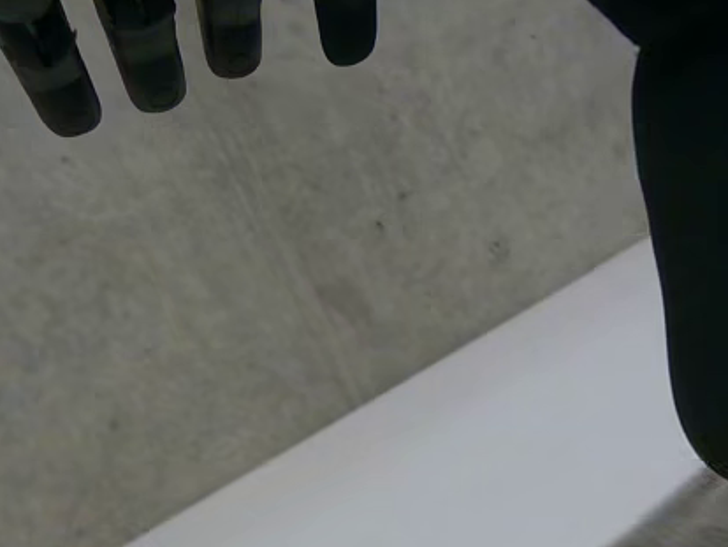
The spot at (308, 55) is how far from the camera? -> Approx. 68.4 cm
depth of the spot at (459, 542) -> Approx. 38.0 cm
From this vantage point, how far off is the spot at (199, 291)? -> Approx. 63.4 cm
